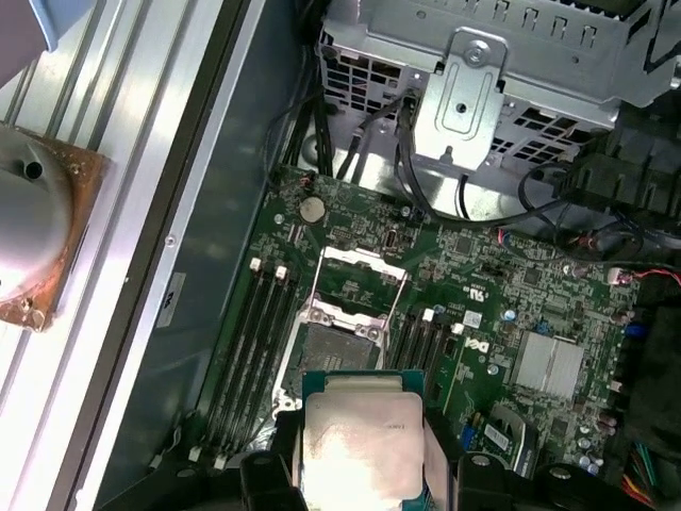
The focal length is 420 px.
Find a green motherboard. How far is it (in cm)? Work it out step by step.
Pixel: (514, 338)
Endpoints: (230, 301), (602, 415)
Size in the image = √((602 − 230)² + (415 − 301)²) = 389 px
Actual size ≈ 30.0 cm
Depth = focal length × actual size / size in the image = 420 × 30.0 / 389 = 32.4 cm
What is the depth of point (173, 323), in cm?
23.4
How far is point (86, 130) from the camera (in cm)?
36.5
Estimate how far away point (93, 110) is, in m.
0.367
